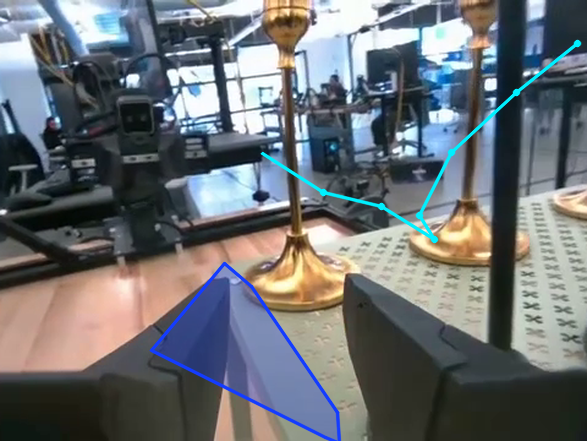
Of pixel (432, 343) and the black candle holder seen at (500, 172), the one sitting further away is the black candle holder seen at (500, 172).
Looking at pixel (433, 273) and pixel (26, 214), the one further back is pixel (26, 214).
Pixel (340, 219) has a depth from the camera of 30.2 inches.
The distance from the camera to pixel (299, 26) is 8.0 inches.
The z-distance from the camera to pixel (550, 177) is 146.1 inches.
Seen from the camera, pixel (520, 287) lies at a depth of 8.2 inches.
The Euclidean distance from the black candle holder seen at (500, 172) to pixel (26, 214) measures 41.1 inches.
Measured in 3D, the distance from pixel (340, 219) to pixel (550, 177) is 144.5 inches.
